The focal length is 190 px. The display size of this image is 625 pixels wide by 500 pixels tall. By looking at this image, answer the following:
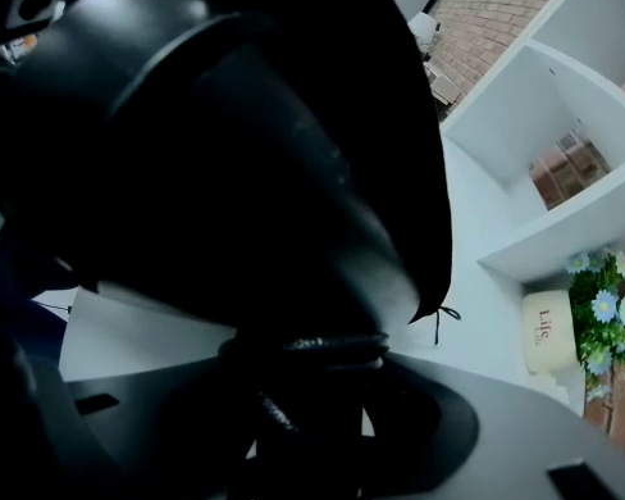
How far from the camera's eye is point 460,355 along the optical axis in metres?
0.140

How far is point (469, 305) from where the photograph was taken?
0.542ft

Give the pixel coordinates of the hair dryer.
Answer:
(235, 163)

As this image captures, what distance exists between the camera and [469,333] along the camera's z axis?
15.2 cm

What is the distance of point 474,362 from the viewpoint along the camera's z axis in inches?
5.53

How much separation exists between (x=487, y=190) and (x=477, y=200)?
0.077 m

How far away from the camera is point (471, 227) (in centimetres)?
21.8

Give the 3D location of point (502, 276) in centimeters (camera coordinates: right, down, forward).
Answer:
(26.7, 3.6, 20.1)

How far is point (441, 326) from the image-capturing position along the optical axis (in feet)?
0.483

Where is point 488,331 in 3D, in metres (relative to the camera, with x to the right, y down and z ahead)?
(0.197, 0.091, 0.159)

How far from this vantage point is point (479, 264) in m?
0.194

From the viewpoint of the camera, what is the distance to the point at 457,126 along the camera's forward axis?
27.7cm
